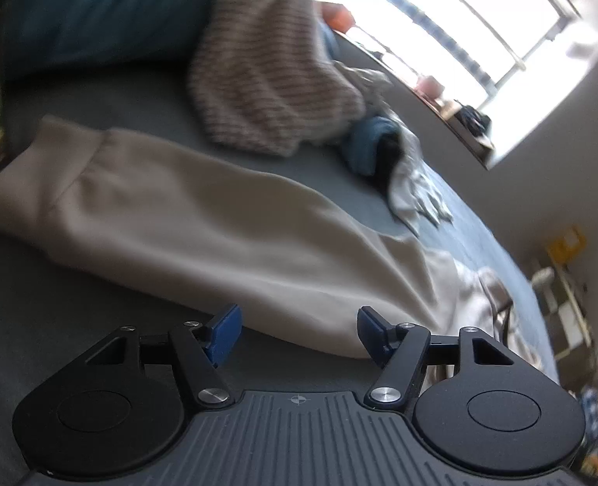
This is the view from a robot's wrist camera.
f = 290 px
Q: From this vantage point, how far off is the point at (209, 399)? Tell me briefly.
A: Depth: 60 millimeters.
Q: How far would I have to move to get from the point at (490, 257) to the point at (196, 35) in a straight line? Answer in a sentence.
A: It's about 845 millimeters.
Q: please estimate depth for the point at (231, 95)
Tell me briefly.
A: Estimated at 295 millimeters.
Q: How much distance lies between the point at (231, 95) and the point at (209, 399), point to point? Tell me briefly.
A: Roughly 316 millimeters in a straight line.
